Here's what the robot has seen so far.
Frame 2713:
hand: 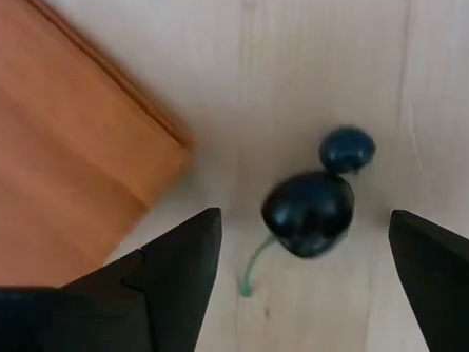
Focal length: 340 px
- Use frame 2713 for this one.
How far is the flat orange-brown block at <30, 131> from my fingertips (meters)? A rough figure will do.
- ~0.09 m
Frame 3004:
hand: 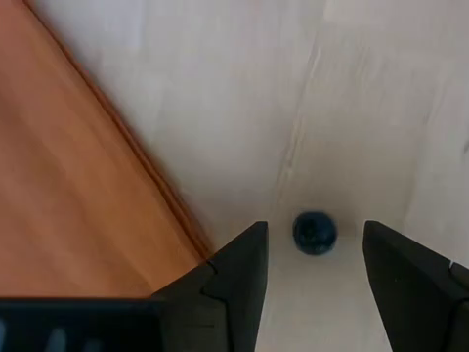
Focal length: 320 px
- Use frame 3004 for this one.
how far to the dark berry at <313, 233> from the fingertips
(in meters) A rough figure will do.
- ~0.01 m
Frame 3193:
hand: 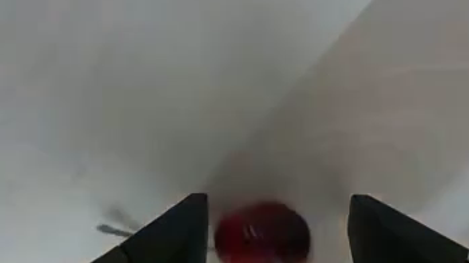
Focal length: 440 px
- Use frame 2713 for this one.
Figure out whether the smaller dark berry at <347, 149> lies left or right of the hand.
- Right
